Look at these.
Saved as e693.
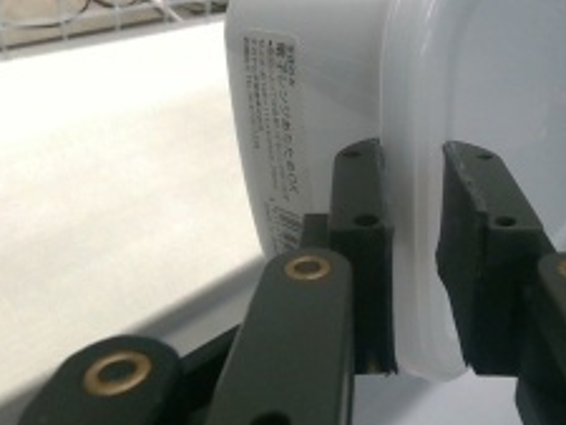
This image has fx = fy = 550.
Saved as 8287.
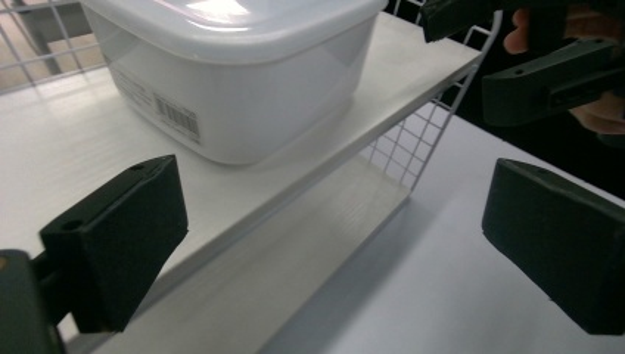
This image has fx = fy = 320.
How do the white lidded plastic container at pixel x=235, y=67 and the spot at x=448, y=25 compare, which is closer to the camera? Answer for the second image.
The white lidded plastic container at pixel x=235, y=67.

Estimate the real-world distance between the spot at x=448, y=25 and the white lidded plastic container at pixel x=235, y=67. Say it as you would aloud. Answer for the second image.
Sixteen centimetres.

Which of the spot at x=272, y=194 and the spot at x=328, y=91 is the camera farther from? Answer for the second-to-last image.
The spot at x=272, y=194.

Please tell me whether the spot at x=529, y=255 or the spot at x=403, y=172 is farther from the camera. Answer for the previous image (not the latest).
The spot at x=403, y=172.

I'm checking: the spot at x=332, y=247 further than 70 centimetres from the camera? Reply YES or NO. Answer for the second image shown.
NO.

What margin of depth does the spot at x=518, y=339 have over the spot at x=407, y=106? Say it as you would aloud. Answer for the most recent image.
Eleven centimetres.

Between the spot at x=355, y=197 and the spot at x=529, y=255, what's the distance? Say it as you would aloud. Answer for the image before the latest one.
Three centimetres.

